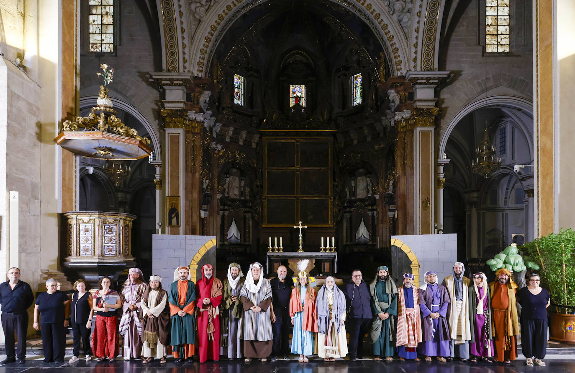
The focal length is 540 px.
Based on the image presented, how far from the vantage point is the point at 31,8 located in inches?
372

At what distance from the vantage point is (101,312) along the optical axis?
7945 mm

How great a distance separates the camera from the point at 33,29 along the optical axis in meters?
9.38

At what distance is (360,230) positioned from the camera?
20.0m

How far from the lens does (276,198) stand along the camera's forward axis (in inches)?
829

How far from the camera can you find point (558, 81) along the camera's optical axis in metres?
9.77

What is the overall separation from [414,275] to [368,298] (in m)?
1.97

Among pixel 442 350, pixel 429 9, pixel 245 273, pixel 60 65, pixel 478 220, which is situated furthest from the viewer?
pixel 478 220

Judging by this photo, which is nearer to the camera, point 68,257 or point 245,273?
point 68,257

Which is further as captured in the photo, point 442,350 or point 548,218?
point 548,218

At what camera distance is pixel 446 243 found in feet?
31.4

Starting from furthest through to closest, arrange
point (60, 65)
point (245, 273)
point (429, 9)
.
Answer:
1. point (245, 273)
2. point (429, 9)
3. point (60, 65)

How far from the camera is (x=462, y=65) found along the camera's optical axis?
55.8ft

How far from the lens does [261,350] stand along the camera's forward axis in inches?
318

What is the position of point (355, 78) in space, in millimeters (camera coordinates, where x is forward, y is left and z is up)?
(21062, -2675, 4255)

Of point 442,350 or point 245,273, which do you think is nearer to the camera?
point 442,350

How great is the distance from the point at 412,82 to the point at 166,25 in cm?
765

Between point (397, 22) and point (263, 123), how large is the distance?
698cm

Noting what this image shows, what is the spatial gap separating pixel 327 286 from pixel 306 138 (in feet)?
43.9

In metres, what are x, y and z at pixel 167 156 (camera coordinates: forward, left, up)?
(16.33, 3.67, 0.90)

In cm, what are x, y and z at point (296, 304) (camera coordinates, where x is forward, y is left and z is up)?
(809, -14, -179)

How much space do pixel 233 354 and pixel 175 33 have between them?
11.2 metres

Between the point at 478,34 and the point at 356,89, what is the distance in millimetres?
5229
